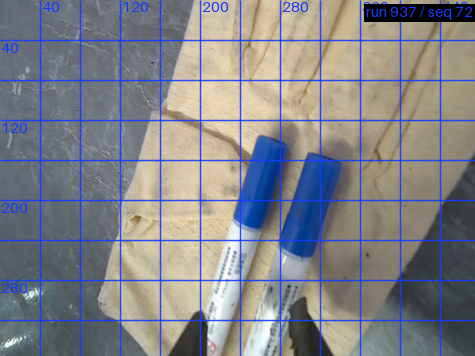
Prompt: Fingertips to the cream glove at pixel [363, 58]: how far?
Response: around 3.7 inches

